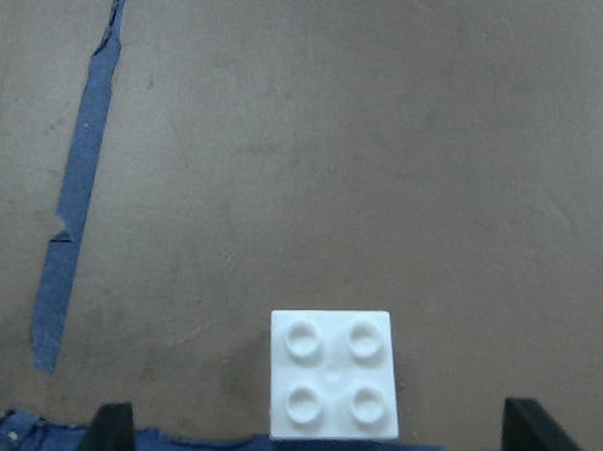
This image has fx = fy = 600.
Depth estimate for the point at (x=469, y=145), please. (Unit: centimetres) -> Close to 20.4 cm.
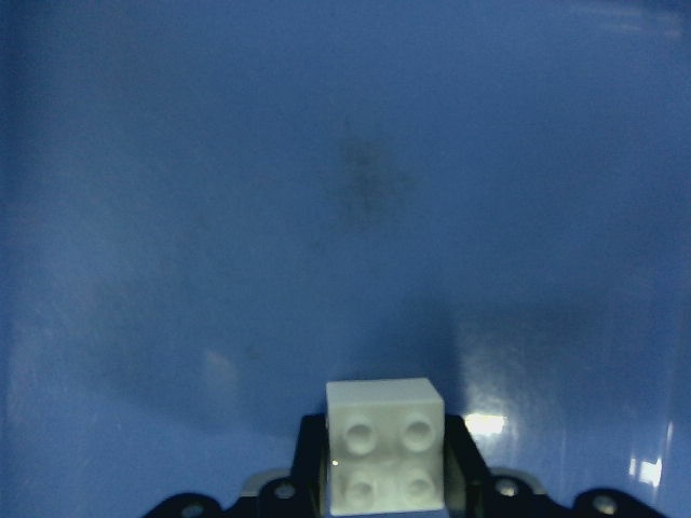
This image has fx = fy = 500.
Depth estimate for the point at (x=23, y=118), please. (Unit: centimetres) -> Close to 13.9 cm.
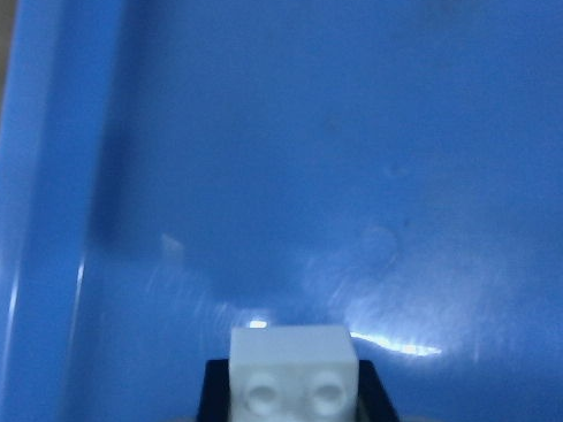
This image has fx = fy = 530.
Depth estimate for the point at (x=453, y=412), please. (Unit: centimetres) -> Close to 20.7 cm.
